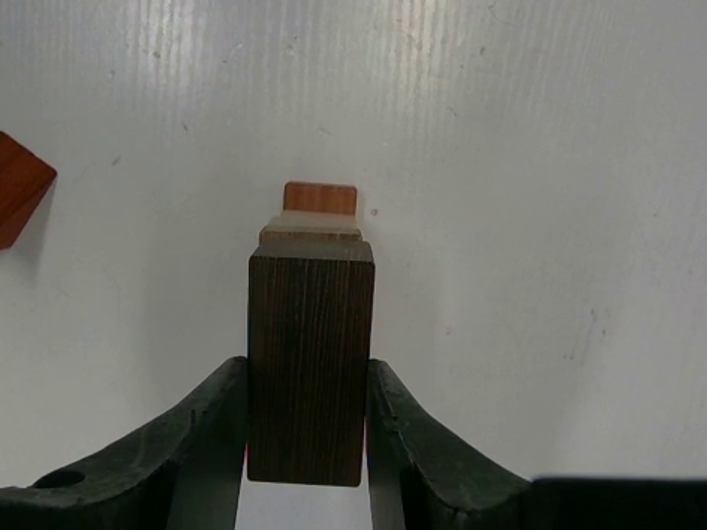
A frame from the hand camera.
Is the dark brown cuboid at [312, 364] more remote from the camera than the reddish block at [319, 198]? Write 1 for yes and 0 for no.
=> 0
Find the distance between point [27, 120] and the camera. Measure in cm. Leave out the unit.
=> 24.5
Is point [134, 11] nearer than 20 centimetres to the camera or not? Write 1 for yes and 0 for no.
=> 0
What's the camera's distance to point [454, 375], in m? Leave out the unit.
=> 0.274
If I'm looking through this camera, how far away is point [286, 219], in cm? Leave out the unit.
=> 21.3
